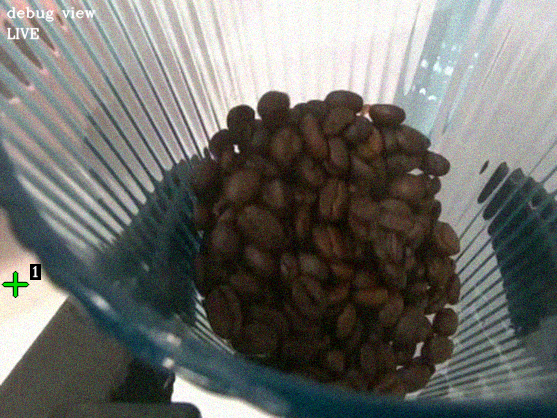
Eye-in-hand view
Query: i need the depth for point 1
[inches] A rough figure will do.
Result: 8
